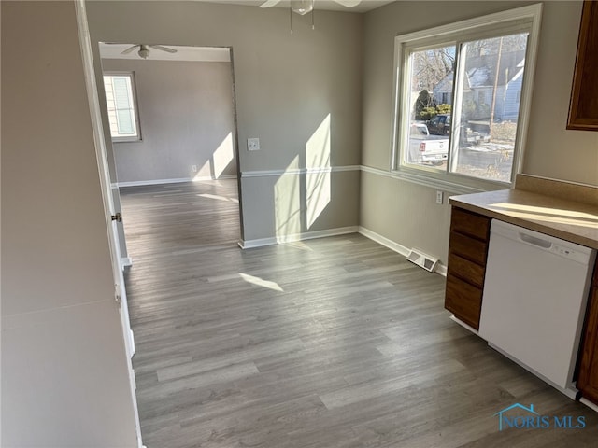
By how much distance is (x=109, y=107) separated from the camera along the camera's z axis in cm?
801

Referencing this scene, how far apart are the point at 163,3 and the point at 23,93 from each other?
3.10m

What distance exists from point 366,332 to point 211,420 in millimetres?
1248

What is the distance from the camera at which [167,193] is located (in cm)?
761

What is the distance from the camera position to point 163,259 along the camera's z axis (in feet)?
14.4

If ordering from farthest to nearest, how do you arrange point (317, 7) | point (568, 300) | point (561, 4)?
point (317, 7), point (561, 4), point (568, 300)

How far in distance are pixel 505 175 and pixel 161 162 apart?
6.95 meters

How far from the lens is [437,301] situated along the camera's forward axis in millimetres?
3330

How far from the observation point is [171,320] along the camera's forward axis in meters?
3.09

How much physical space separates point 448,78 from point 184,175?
6294 millimetres

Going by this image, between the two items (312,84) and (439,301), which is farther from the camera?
(312,84)

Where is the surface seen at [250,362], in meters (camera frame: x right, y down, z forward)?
(-0.30, 0.87, 2.56)

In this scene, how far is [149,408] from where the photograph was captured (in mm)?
2166

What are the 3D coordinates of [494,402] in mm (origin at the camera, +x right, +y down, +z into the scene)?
(1049, 959, 2184)

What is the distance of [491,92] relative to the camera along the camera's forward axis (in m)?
3.24

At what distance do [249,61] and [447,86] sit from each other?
1.98 metres

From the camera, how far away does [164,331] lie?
2926 mm

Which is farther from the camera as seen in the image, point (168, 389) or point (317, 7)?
point (317, 7)

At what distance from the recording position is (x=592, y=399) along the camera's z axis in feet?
6.86

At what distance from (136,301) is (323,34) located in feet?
11.0

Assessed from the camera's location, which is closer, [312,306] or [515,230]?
[515,230]

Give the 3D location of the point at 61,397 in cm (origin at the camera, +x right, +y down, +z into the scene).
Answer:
(-85, 62, 145)

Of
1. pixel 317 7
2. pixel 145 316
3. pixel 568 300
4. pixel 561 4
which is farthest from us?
pixel 317 7
